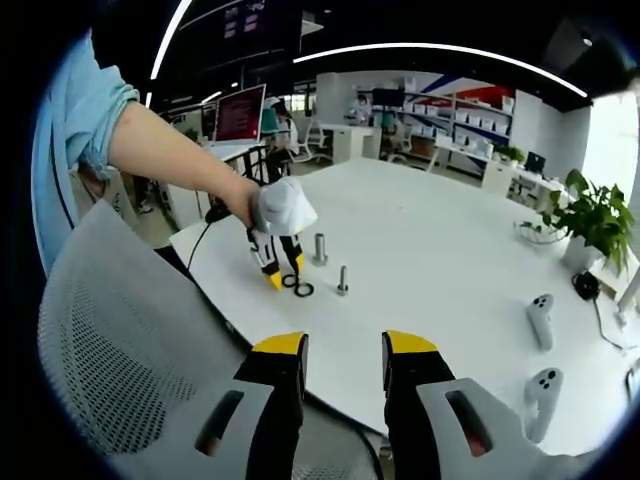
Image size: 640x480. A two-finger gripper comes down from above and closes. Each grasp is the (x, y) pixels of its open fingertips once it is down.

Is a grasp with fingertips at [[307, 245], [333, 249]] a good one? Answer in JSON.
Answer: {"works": true}

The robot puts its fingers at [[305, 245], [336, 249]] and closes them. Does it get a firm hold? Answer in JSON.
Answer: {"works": true}

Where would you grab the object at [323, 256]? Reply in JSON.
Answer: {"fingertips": [[309, 245], [331, 250]]}

